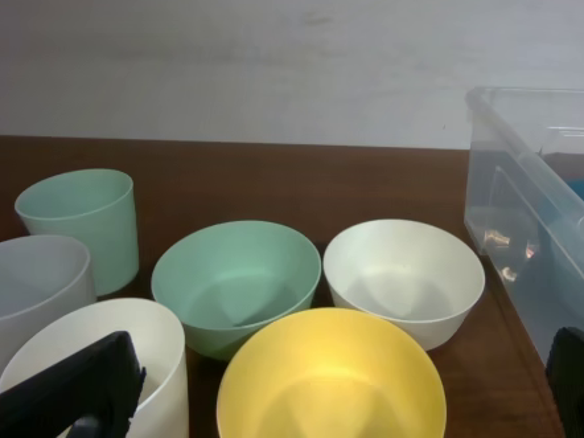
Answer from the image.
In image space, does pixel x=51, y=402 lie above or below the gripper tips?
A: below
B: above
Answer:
A
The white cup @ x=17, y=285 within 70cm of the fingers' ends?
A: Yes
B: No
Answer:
A
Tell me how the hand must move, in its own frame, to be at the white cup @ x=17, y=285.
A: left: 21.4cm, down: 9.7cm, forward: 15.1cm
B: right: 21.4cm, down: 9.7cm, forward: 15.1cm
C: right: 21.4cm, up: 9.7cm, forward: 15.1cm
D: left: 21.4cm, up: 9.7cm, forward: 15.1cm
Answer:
A
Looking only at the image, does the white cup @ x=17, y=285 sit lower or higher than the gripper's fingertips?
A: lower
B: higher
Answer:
B
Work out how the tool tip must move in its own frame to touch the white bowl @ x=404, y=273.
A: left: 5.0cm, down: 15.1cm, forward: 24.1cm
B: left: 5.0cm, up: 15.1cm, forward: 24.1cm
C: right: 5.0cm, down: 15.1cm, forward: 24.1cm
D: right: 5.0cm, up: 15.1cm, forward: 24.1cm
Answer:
C
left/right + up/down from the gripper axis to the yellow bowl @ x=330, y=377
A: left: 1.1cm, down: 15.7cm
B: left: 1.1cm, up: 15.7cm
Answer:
A
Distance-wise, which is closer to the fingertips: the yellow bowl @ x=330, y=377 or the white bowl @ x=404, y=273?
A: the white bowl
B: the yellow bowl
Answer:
B
